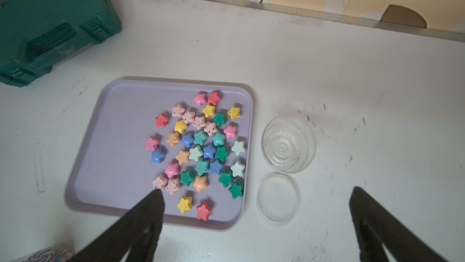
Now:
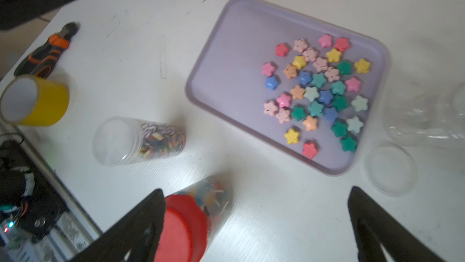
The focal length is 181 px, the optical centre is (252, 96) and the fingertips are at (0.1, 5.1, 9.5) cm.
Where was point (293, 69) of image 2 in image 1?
[174, 136]
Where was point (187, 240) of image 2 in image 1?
out of view
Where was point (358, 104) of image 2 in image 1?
[236, 149]
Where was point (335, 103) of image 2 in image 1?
[218, 155]
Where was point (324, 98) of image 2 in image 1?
[208, 154]
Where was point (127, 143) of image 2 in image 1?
out of view
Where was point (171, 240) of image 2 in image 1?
out of view
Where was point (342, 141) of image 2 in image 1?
[230, 190]
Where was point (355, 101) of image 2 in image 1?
[234, 146]
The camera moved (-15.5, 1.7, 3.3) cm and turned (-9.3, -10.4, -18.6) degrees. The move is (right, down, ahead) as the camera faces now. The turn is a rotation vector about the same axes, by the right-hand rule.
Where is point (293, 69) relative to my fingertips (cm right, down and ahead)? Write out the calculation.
In image 1: (174, 136)
Lens distortion: small
Corrected for the turn = (174, 136) rotated by (9.3, 10.4, 18.6) degrees = (207, 85)
Shift in x = 207 − 293 = -86 px
Pixels from centre = 207 − 252 = -45 px
Depth = (focal length × move right − pixels from centre × move ahead) ÷ shift = (181 × (-15.5) − (-45) × 3.3) ÷ (-86) = (-2805.5 − (-148.5)) ÷ (-86) = -2657 ÷ (-86) = 30.9 cm
Right of the camera ≈ 7.0 cm
Down from the camera ≈ -4.3 cm
Offset = (right, down, depth) − fingertips = (7.0, -4.3, 30.9) − (0.1, 5.1, 9.5) = (6.9, -9.4, 21.4) cm
Is that point where the fingertips would close? no
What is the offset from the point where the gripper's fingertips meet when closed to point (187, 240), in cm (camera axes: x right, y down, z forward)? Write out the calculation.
In image 1: out of view, so can't triangulate
Estimated depth ≈ 17.2 cm
Right of the camera ≈ -6.2 cm
Down from the camera ≈ 12.7 cm
Offset = (right, down, depth) − fingertips = (-6.2, 12.7, 17.2) − (0.1, 5.1, 9.5) = (-6.3, 7.6, 7.7) cm
Is that point where the fingertips would close? no
